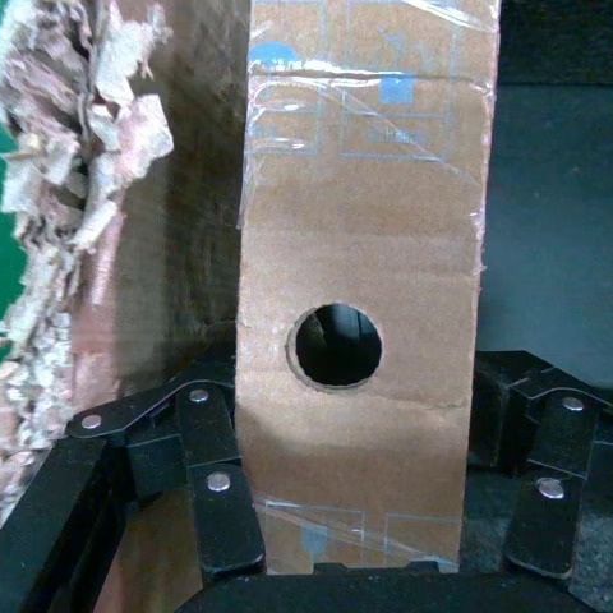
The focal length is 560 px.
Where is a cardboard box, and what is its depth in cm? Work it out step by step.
Position in the image: (358, 254)
Endpoints: (240, 279), (479, 291)
Size in the image = √((479 - 240)² + (291 - 279)²) = 239 px
Real size ≈ 5.0 cm
Distance = focal length · real size / size in the image = 560 · 5.0 / 239 = 11.7 cm
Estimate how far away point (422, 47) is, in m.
0.114
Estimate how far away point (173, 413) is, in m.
0.123
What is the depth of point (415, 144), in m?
0.115
